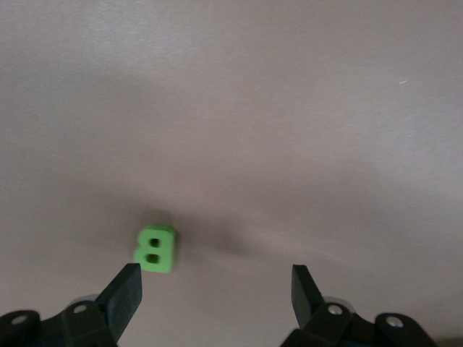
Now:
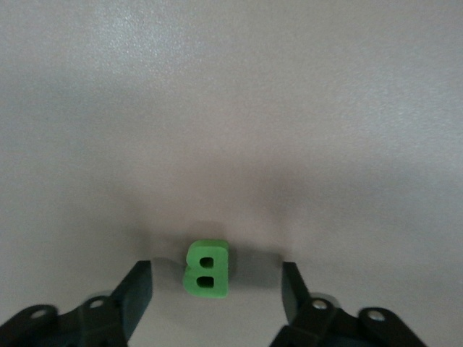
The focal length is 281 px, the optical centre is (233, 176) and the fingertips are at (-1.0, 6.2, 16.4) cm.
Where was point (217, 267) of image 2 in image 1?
[164, 247]
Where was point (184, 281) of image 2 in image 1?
[134, 256]
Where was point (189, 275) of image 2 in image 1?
[139, 252]
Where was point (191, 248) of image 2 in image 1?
[143, 229]
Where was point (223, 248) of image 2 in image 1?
[170, 233]
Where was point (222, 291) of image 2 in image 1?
[166, 267]
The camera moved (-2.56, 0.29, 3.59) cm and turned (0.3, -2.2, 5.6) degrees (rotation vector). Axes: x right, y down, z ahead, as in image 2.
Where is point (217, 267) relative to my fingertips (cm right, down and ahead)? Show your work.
Match in image 1: (164, 247)
Lens distortion: small
With the camera's turn undone = (164, 247) rotated by (-0.3, 2.2, -5.6) degrees = (182, 254)
Shift in x = 182 - 217 = -35 px
Pixels from centre = 182 - 233 = -51 px
Depth = (focal length × move right - pixels from centre × move ahead) / shift = (281 × (-2.56) - (-51) × 3.59) / (-35) = (-719.36 - (-183.09)) / (-35) = -536.27 / (-35) = 15.3 cm
Right of the camera = (x - centre x) × depth / focal length = (217 - 233) × 15.3 / 281 = -0.9 cm
Down from the camera = (y - centre y) × depth / focal length = (267 - 176) × 15.3 / 281 = 5.0 cm
From the fingertips = (right, down, depth) - fingertips = (-0.9, 5.0, 15.3) - (-1.0, 6.2, 16.4) = (0.1, -1.2, -1.1) cm
Between the fingers? maybe
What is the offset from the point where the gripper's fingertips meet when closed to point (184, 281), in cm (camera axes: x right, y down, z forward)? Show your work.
Match in image 1: (134, 256)
Lens distortion: small
With the camera's turn undone = (134, 256) rotated by (-0.3, 2.2, -5.6) degrees = (154, 265)
Shift in x = 154 - 184 = -30 px
Pixels from centre = 154 - 233 = -79 px
Depth = (focal length × move right - pixels from centre × move ahead) / shift = (281 × (-2.56) - (-79) × 3.59) / (-30) = (-719.36 - (-283.61)) / (-30) = -435.75 / (-30) = 14.5 cm
Right of the camera = (x - centre x) × depth / focal length = (184 - 233) × 14.5 / 281 = -2.5 cm
Down from the camera = (y - centre y) × depth / focal length = (281 - 176) × 14.5 / 281 = 5.4 cm
From the fingertips = (right, down, depth) - fingertips = (-2.5, 5.4, 14.5) - (-1.0, 6.2, 16.4) = (-1.5, -0.8, -1.9) cm
Between the fingers? yes
